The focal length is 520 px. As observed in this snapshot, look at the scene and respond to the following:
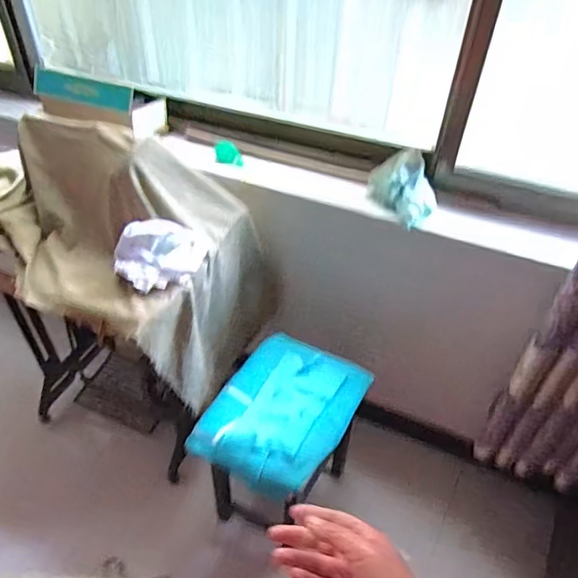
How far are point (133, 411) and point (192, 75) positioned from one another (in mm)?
1403

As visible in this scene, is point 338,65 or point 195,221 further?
point 338,65

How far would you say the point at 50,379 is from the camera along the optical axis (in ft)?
5.49

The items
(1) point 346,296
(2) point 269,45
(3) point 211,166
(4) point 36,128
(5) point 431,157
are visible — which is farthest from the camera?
(2) point 269,45

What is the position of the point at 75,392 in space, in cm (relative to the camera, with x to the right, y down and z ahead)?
(-76.0, 36.8, 174.7)

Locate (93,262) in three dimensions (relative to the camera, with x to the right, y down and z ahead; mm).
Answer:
(-424, -52, 1111)

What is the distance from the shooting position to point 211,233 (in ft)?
3.87

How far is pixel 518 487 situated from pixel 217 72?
1.86 m

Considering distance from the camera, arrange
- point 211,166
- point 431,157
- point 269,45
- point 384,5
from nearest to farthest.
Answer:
point 431,157
point 211,166
point 384,5
point 269,45

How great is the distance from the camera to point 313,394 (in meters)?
1.22

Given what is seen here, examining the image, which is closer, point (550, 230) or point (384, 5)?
point (550, 230)

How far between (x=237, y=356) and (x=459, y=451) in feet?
2.31

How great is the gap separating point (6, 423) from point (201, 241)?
4.134ft

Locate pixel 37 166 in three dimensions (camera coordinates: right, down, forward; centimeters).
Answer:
(-56.3, -26.4, 116.4)

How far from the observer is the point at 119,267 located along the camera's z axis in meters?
1.04

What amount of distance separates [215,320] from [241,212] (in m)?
0.28

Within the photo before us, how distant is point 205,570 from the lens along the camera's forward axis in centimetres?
134.2

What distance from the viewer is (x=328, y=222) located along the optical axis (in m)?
1.50

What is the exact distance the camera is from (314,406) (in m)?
1.19

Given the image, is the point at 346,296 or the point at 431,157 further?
the point at 346,296

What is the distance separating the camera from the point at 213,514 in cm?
143.2

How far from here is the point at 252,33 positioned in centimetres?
208.2

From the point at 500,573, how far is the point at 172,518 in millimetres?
938
